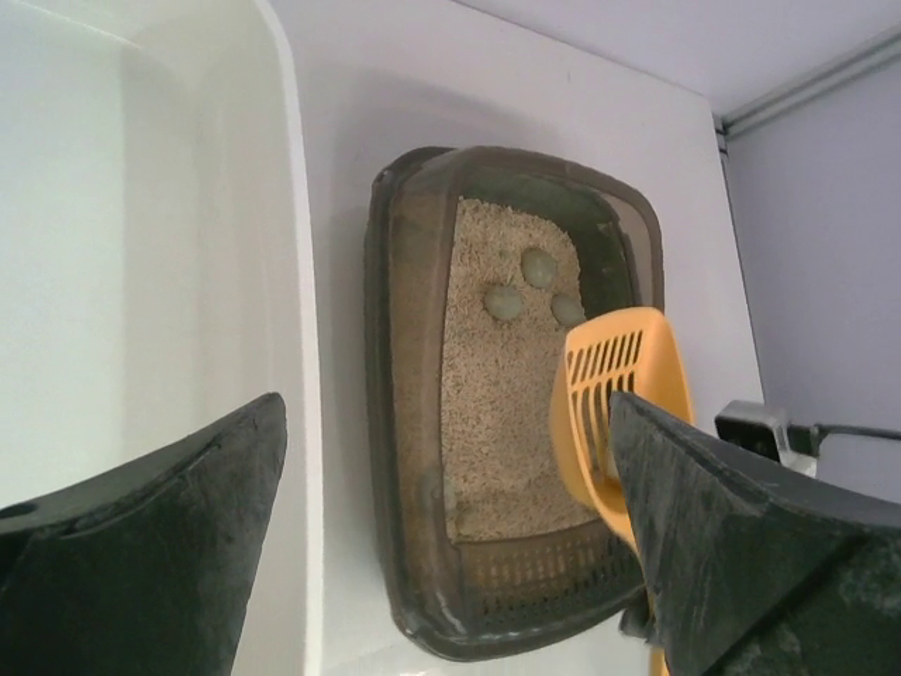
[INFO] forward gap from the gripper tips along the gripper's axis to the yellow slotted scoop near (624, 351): 11 cm
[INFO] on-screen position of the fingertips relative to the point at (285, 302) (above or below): Below
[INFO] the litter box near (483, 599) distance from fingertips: 24 cm
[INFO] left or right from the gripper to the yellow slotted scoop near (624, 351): Right
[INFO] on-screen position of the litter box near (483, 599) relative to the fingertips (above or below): Below
